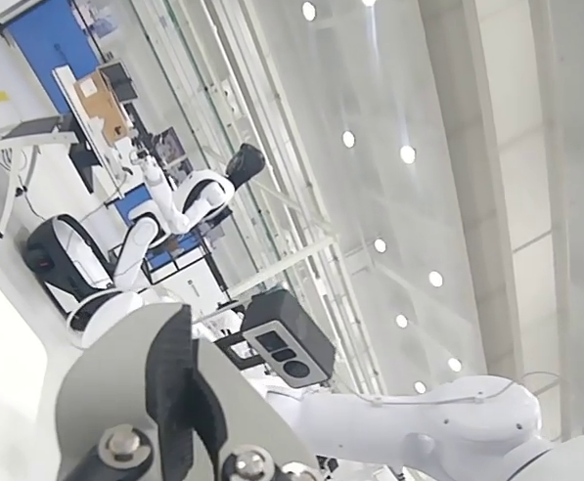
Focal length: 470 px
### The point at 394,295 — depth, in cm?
658.4 centimetres

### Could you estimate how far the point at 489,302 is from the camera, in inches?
215.5 inches

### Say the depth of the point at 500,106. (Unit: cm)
428.8 centimetres

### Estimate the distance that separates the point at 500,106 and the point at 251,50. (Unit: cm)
300.7 centimetres

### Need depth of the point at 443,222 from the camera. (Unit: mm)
5538 millimetres

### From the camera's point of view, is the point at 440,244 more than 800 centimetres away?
no

